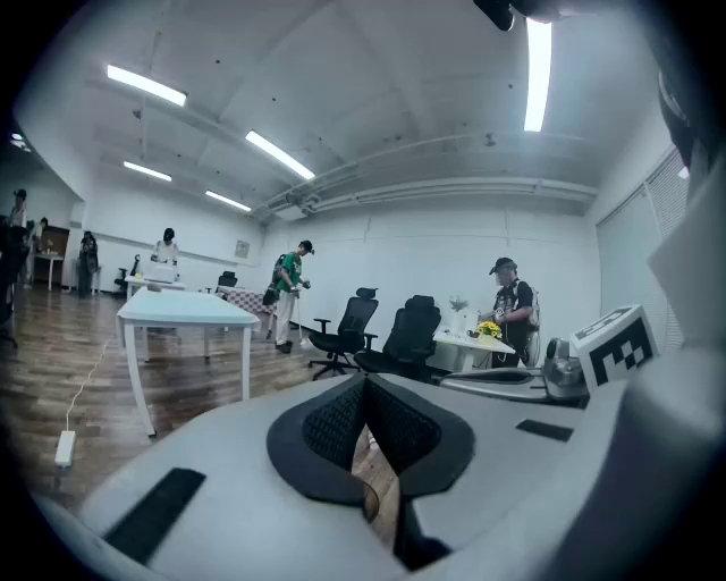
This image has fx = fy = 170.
<question>What's the 3D distance pixel (383, 238) to pixel (522, 260) (meters)? A rough figure will do.</question>
<answer>2.3</answer>
<question>Given pixel (258, 337) and pixel (317, 343), return the one farther from the camera.</question>
<answer>pixel (258, 337)</answer>
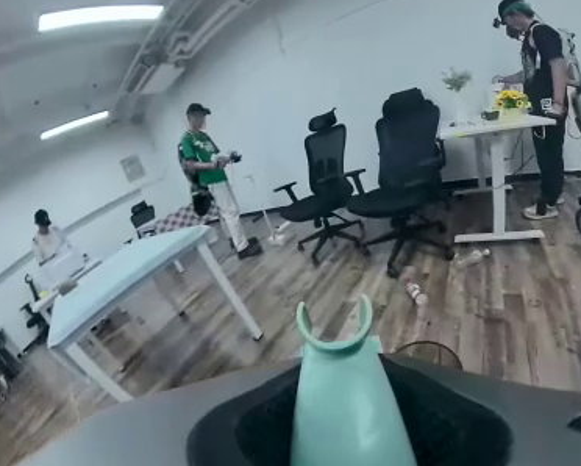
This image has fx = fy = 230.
<question>What's the 3D distance pixel (242, 161) to pixel (238, 272) (meters)? A rough figure will do.</question>
<answer>2.2</answer>
<question>Given pixel (238, 272) and pixel (144, 166), return the one farther from the camera.</question>
<answer>pixel (144, 166)</answer>
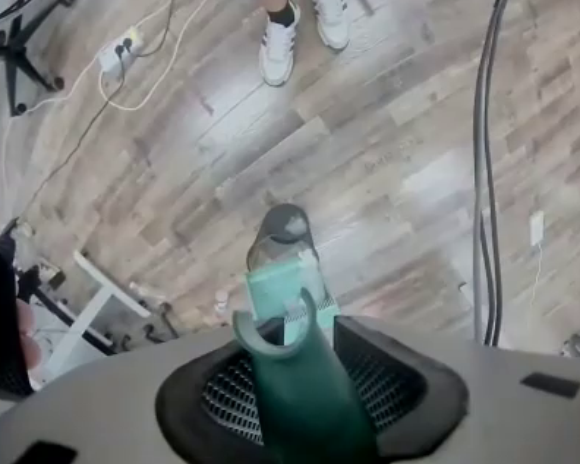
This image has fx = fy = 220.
<question>What's the 3D distance pixel (434, 31) to pixel (239, 44) (meters)? A rough figure will do.</question>
<answer>0.7</answer>
<question>Given pixel (366, 72) and pixel (327, 30), return the one farther from the camera.</question>
<answer>pixel (366, 72)</answer>
